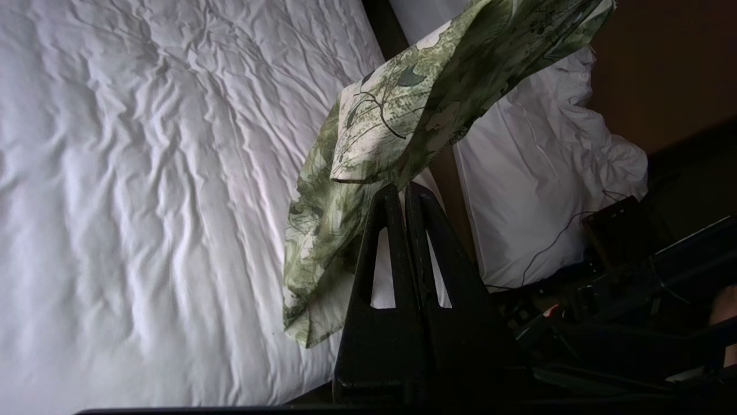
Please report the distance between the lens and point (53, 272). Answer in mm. 519 mm
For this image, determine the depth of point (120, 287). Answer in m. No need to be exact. 0.56 m
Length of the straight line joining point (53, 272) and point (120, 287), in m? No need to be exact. 0.08 m
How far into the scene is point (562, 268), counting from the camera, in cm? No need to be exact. 155 cm
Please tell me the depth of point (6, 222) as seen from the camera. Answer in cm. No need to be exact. 51 cm
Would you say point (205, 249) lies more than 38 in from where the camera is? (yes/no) No
